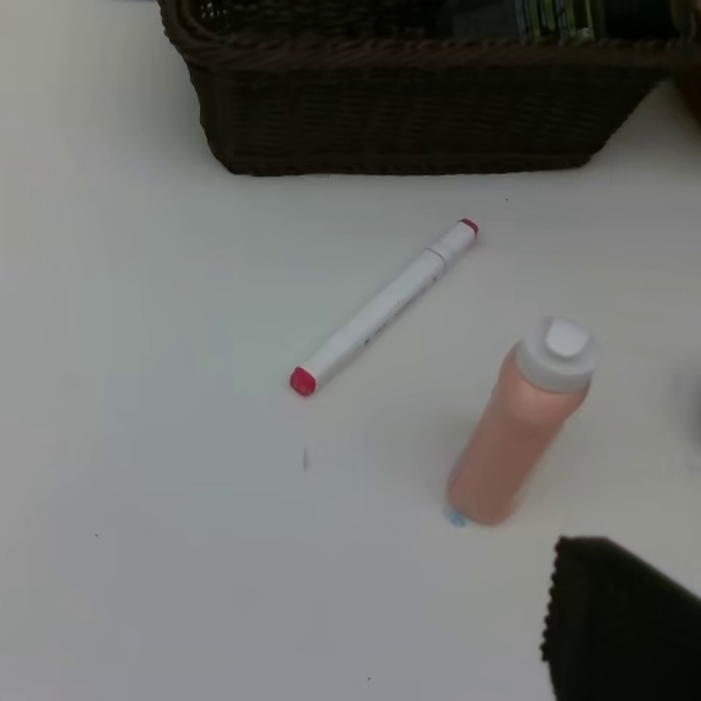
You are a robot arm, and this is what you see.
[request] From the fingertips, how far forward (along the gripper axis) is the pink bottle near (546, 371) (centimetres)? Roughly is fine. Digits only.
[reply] 21
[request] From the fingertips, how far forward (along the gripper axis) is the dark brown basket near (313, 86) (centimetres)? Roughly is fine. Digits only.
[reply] 39
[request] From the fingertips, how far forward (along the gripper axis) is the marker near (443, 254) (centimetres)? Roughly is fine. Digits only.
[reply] 39
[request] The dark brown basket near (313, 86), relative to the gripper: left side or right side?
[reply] right
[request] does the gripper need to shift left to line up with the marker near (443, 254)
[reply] No.
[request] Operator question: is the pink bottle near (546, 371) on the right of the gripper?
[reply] Yes.
